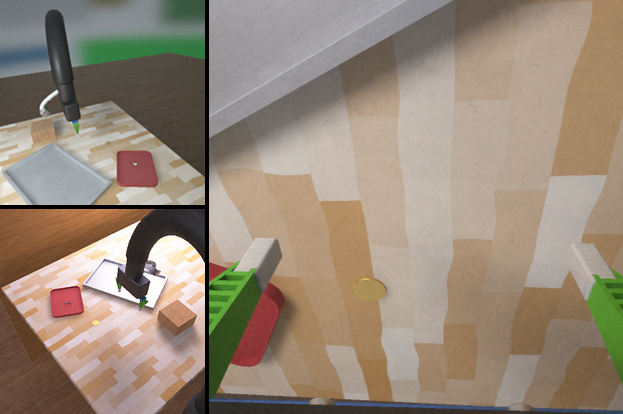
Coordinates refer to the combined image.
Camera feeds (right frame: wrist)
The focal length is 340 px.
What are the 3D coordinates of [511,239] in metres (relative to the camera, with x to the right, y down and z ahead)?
(0.063, 0.021, 0.221)

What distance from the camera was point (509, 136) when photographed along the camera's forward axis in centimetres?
17.8

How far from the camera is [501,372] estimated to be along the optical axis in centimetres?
32.4

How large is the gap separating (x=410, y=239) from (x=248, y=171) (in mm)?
109

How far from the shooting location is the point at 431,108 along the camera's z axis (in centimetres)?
17.2

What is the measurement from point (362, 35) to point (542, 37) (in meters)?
0.079

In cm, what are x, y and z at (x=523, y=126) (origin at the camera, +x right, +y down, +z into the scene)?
(5.6, -4.2, 17.4)

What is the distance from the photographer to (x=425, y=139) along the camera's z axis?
18.2 cm

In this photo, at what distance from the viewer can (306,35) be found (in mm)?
151

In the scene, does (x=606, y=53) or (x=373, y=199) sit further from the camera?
(x=373, y=199)

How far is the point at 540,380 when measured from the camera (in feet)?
1.073

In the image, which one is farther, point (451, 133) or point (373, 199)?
point (373, 199)

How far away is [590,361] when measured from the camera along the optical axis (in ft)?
0.992

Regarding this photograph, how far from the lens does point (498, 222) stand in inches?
8.40

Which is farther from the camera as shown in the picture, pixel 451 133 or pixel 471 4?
pixel 451 133

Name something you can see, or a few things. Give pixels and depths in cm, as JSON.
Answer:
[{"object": "coin", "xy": [369, 289], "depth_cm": 25.7}]

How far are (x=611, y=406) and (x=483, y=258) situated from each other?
0.261 meters

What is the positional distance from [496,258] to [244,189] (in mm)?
171
